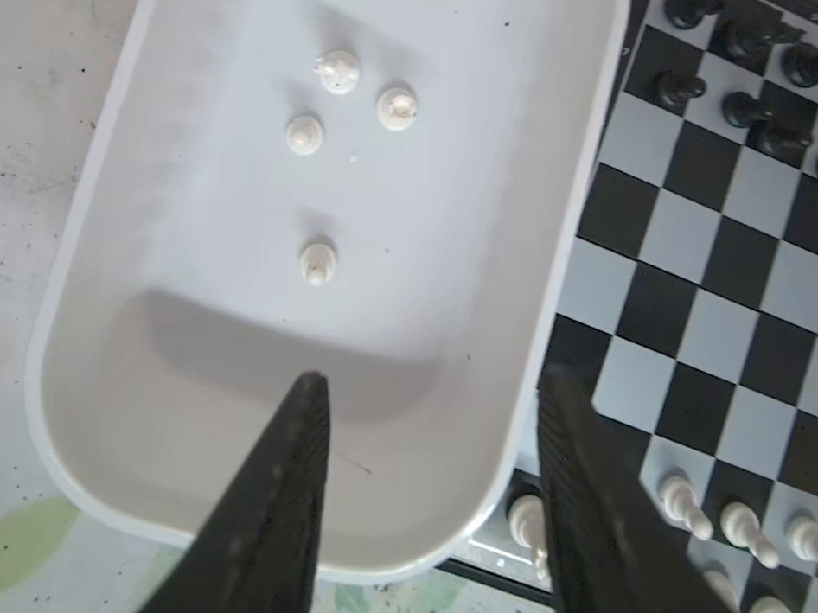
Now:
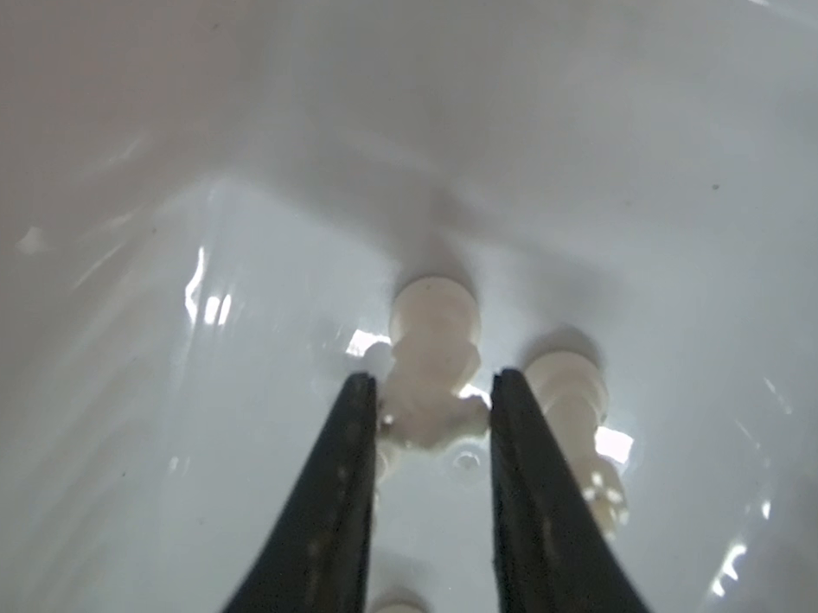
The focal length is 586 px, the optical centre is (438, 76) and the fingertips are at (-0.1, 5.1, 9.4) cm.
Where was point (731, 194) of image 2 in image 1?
[463, 15]
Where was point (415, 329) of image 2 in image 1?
[332, 68]
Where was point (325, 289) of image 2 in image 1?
[291, 58]
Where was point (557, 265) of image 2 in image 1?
[393, 48]
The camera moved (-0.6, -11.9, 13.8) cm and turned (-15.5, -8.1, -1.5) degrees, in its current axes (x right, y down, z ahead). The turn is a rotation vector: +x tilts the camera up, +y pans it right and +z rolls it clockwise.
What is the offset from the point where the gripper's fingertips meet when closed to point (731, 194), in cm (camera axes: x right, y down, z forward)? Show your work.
Same point in image 1: (463, 15)
Lens distortion: small
Corrected for the turn = (463, 15) rotated by (15.5, 8.1, 1.5) degrees = (556, -155)
Parallax in y = -155 - 194 = -349 px
Pixels from centre = -155 - 76 = -231 px
Depth = (focal length * move down - pixels from centre * move ahead) / parallax = (586 * (-11.9) - (-231) * 13.8) / (-349) = (-6973.4 - (-3187.8)) / (-349) = -3785.6 / (-349) = 10.8 cm
Right of the camera ~ 5.4 cm
Down from the camera ~ 2.0 cm
Offset = (right, down, depth) - fingertips = (5.4, 2.0, 10.8) - (-0.1, 5.1, 9.4) = (5.5, -3.1, 1.4) cm
Between the fingers? no
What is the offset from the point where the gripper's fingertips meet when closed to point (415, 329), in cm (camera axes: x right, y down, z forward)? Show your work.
Same point in image 1: (332, 68)
Lens distortion: small
Corrected for the turn = (332, 68) rotated by (15.5, 8.1, 1.5) degrees = (416, -96)
Parallax in y = -96 - 329 = -425 px
Pixels from centre = -96 - 76 = -172 px
Depth = (focal length * move down - pixels from centre * move ahead) / parallax = (586 * (-11.9) - (-172) * 13.8) / (-425) = (-6973.4 - (-2373.6)) / (-425) = -4599.8 / (-425) = 10.8 cm
Right of the camera ~ -0.4 cm
Down from the camera ~ 4.4 cm
Offset = (right, down, depth) - fingertips = (-0.4, 4.4, 10.8) - (-0.1, 5.1, 9.4) = (-0.3, -0.7, 1.4) cm
Between the fingers? no
